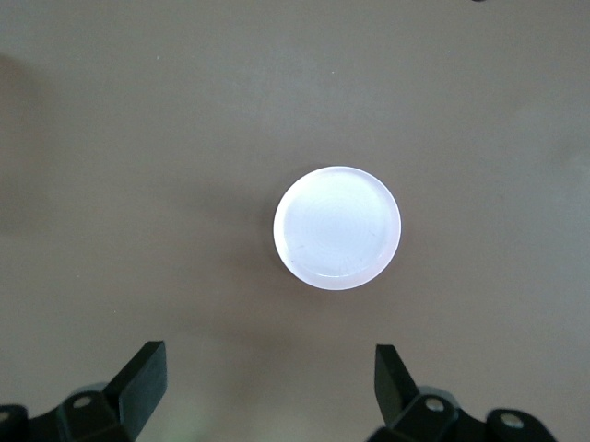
Prompt: Relative to my gripper, is the white plate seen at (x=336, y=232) on the left or the right?
Response: Right

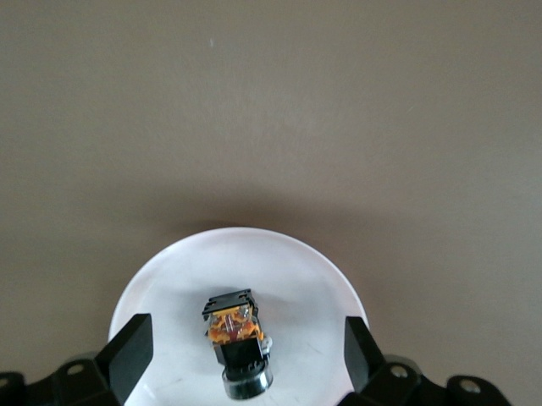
Prompt: Relative to my gripper, is the white plate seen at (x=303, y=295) on the left or the right?
Response: Right

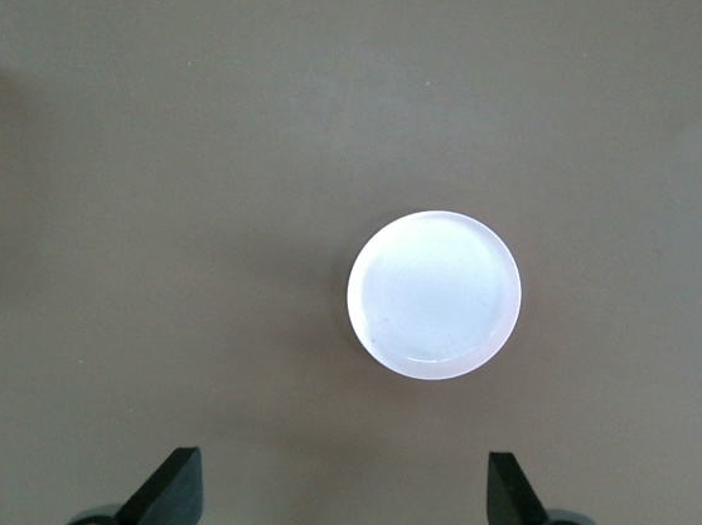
Prompt: Relative to my gripper, is the white plate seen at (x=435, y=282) on the left or the right?
Response: Right

